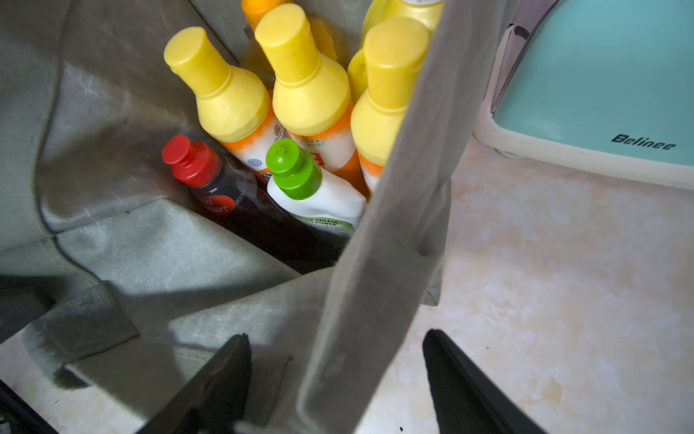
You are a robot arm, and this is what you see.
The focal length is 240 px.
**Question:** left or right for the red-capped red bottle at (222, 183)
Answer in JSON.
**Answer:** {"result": "left"}

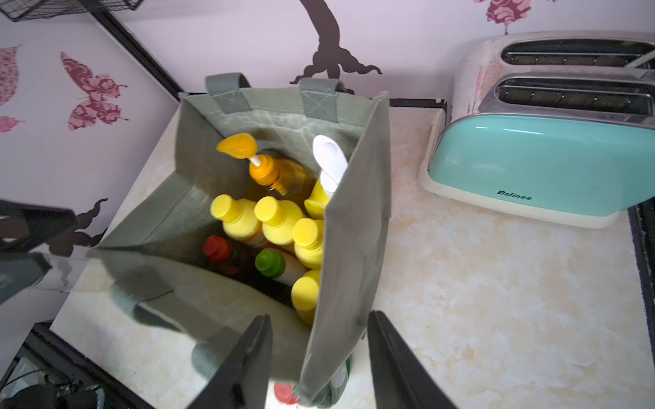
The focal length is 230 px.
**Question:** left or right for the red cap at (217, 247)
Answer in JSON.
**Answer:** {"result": "left"}

